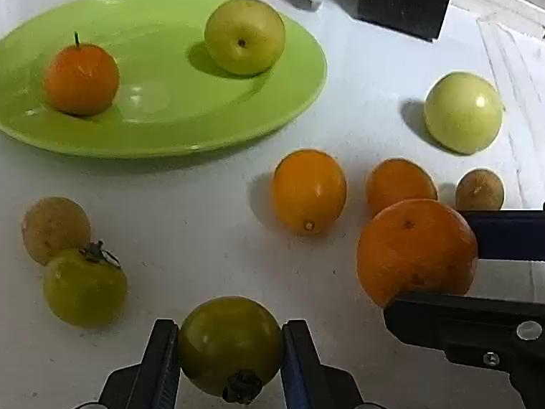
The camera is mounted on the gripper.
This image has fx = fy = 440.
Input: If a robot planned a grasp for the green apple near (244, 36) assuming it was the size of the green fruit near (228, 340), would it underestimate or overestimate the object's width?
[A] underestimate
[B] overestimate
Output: [A] underestimate
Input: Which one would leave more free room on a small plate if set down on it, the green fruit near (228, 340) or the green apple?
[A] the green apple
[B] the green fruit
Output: [B] the green fruit
